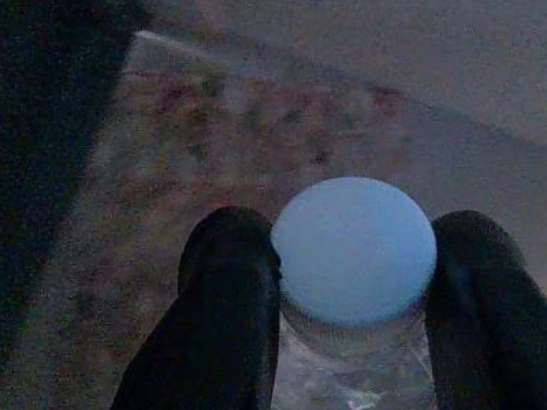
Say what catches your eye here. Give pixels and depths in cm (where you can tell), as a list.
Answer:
- pale blue cap (354, 250): 8.8 cm
- clear bottle (352, 390)

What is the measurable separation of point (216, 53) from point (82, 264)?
30.1 cm

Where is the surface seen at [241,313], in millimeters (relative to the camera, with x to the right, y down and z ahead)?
(-4, 13, 69)

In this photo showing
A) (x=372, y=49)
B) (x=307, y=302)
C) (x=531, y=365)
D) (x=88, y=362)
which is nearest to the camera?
(x=531, y=365)

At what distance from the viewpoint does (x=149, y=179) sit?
682mm

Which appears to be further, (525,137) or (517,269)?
(525,137)

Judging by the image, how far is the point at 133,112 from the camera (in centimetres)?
69.0

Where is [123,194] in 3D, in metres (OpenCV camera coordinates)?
(-0.180, -0.012, 0.684)

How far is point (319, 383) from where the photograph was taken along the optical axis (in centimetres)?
10.8

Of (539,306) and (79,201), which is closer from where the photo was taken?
(539,306)

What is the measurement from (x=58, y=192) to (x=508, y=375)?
2.223 ft

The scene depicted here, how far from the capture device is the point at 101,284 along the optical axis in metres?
0.679

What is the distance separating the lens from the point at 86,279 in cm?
68.2

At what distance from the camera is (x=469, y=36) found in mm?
442

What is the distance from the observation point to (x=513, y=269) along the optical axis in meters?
0.074

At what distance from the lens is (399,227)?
0.090m

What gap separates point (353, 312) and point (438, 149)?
59.3 centimetres

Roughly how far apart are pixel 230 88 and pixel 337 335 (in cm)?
61.4
